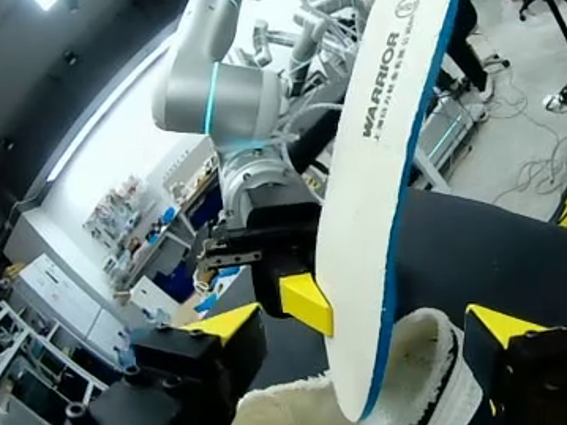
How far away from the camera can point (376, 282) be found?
0.125 metres

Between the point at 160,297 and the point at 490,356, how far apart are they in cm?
402.7

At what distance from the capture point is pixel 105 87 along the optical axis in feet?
12.656

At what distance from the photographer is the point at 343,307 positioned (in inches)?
6.19

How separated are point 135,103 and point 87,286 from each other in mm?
2462

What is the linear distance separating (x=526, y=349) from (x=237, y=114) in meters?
0.343

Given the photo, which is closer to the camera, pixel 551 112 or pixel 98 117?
pixel 551 112

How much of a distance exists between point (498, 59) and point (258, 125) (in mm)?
2574

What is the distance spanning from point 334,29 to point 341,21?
0.312ft

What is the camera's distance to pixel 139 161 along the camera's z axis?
4285 millimetres

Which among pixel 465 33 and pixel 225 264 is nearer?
pixel 225 264

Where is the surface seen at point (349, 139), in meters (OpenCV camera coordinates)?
(0.032, -0.035, 0.158)

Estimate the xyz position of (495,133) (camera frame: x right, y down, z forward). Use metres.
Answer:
(1.166, -0.443, 1.556)

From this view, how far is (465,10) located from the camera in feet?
5.688

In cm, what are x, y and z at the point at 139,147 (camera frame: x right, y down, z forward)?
(-201.9, -83.1, 425.2)

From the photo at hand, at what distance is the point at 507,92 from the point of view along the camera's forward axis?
1.699 m

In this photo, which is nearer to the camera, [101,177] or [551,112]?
[551,112]

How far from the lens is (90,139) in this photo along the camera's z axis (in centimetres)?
400.0

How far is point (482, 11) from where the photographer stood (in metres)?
3.199

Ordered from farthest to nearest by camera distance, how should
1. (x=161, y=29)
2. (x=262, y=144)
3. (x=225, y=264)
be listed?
(x=161, y=29), (x=262, y=144), (x=225, y=264)

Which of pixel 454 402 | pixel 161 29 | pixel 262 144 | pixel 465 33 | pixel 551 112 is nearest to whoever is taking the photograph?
pixel 454 402

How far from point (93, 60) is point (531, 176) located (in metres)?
4.911

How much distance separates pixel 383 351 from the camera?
0.410 feet
